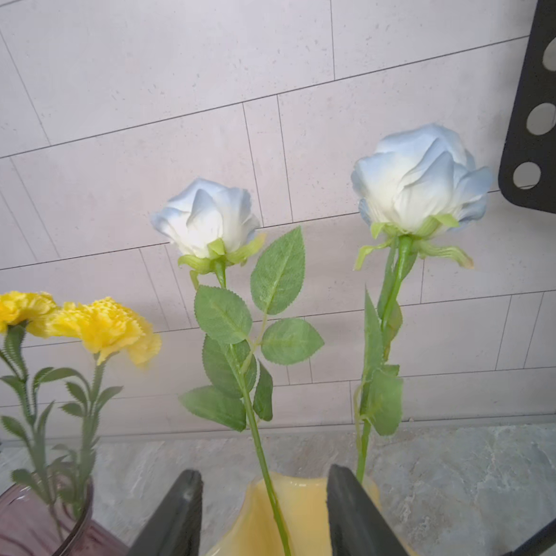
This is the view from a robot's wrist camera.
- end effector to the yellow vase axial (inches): 2.4
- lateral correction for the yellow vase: left
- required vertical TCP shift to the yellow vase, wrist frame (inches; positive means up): -6.1
